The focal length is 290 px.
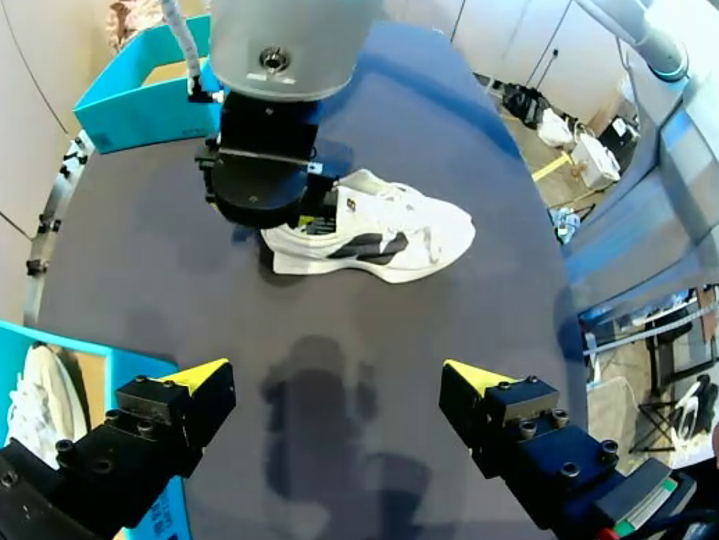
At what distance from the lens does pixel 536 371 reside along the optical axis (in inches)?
14.86

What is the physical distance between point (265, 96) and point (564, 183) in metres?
2.319

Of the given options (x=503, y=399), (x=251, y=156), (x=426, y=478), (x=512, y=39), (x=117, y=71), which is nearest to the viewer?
(x=503, y=399)

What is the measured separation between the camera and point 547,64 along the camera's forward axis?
63.91 inches

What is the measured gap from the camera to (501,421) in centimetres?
6.6

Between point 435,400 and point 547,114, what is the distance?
8.161ft

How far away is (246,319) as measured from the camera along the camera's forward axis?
352 mm

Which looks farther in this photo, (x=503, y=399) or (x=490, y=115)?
(x=490, y=115)

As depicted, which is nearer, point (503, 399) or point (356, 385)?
point (503, 399)

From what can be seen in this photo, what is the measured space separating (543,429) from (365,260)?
31.8 centimetres

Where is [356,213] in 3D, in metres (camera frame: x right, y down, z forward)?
(-0.004, -0.063, 0.321)

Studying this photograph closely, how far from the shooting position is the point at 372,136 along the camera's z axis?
50.3 cm

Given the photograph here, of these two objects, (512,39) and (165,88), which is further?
(512,39)

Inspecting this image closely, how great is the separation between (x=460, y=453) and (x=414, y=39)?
3.510ft

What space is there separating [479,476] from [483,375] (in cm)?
35.8

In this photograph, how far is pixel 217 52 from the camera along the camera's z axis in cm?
11.3

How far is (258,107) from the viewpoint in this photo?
0.519 feet

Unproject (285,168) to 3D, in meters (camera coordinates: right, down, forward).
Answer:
(-0.052, -0.071, 0.194)

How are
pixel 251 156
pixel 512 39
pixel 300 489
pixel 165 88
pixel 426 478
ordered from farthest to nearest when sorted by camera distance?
pixel 512 39
pixel 165 88
pixel 426 478
pixel 300 489
pixel 251 156

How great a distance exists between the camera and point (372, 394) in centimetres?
34.1

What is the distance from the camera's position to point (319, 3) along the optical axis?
0.288 feet

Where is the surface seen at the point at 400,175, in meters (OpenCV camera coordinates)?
(0.071, -0.158, 0.475)

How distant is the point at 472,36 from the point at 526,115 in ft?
2.502
